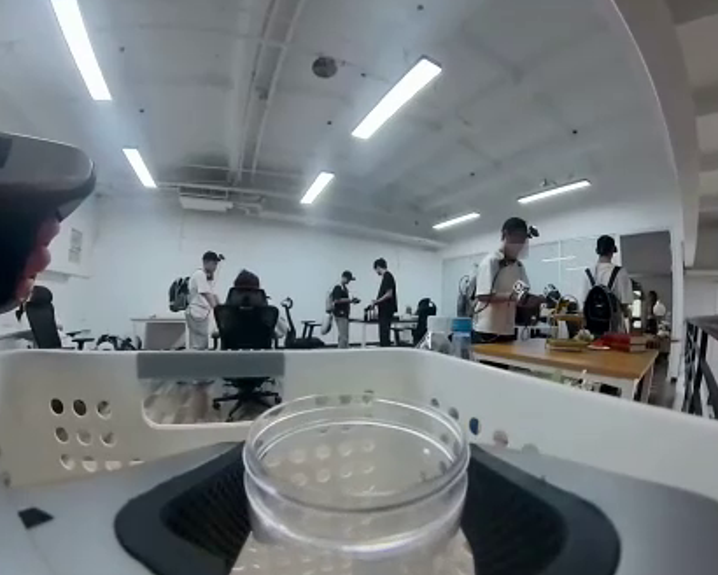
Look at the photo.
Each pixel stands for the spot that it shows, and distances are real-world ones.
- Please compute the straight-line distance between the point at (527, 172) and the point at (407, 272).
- Approximately 365.4 cm.
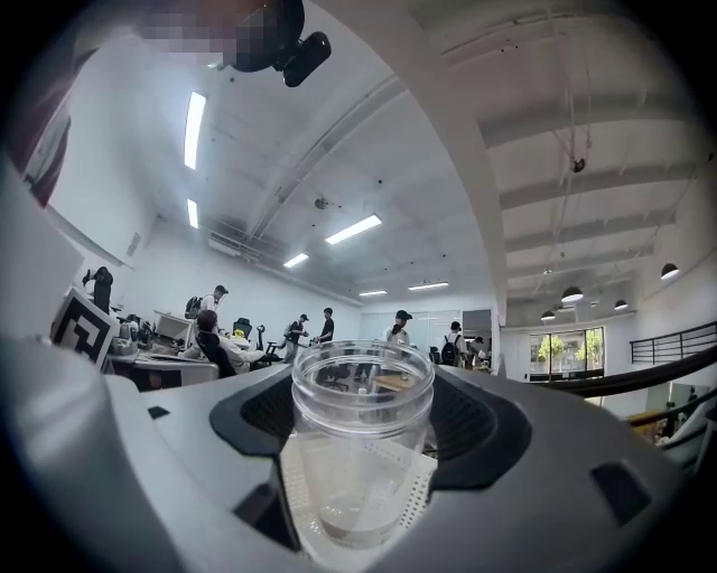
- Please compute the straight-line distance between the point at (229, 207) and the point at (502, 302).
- Approximately 667.2 cm.
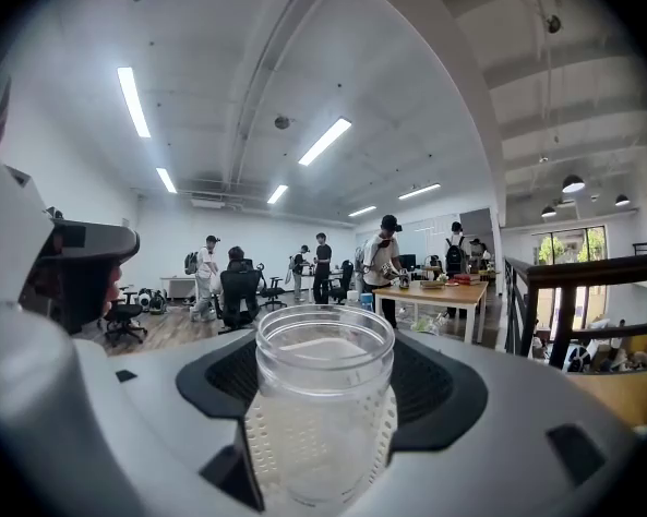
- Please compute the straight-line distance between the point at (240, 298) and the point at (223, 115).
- Approximately 301.8 cm.
